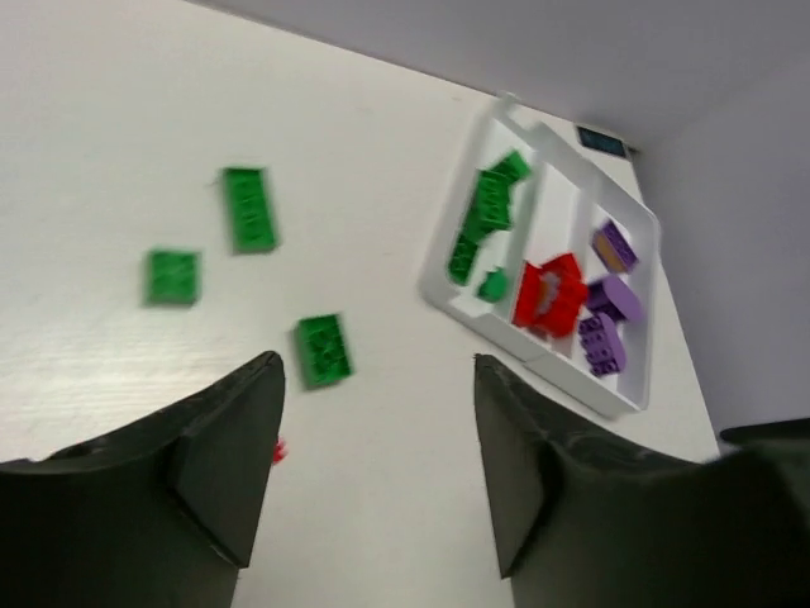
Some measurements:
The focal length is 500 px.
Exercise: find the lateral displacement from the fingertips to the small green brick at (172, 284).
137 mm left
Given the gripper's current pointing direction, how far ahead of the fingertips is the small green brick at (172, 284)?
around 128 mm
